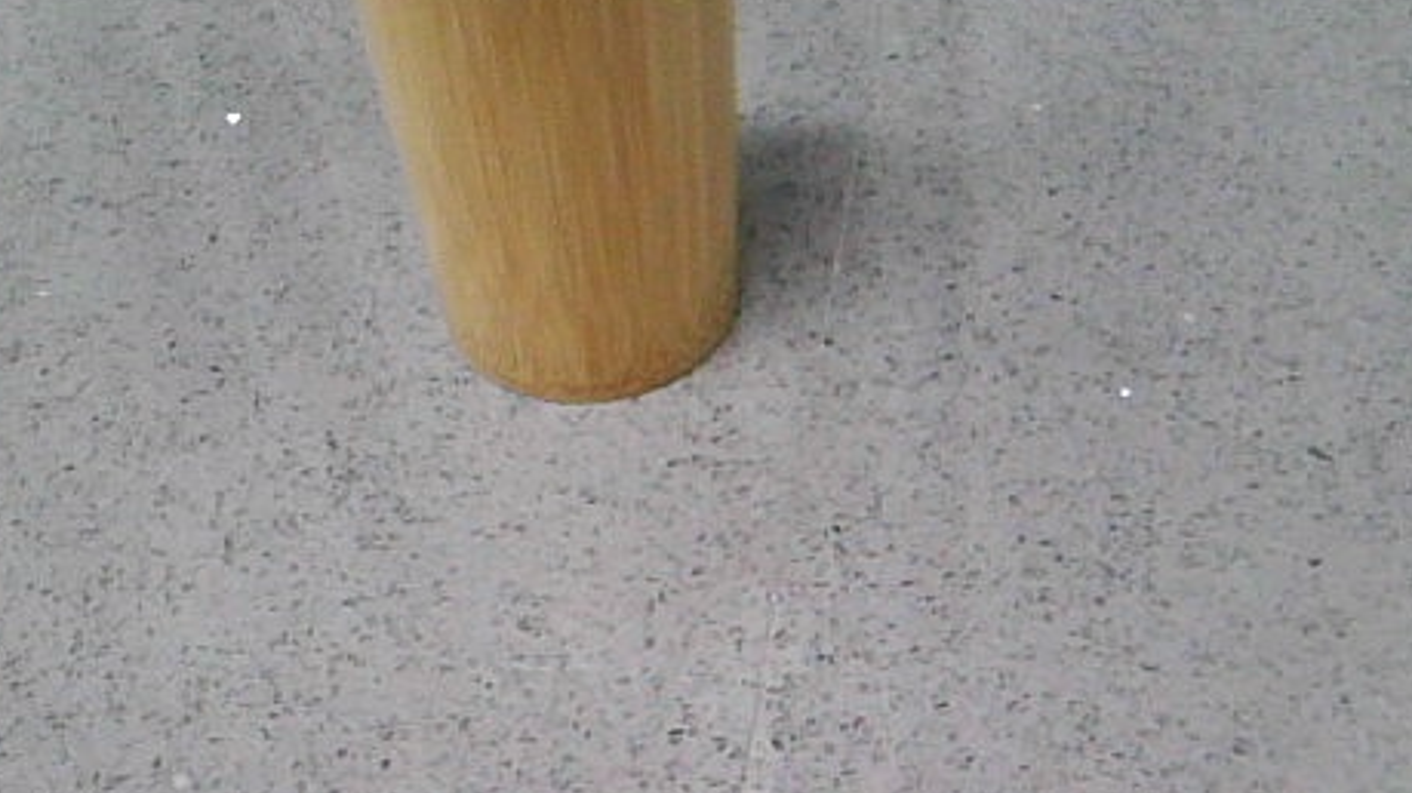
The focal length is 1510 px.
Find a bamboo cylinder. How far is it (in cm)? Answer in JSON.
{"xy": [546, 16], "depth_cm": 29.7}
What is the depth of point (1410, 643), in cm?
33.2
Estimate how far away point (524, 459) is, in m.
0.377
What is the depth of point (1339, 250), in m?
0.408
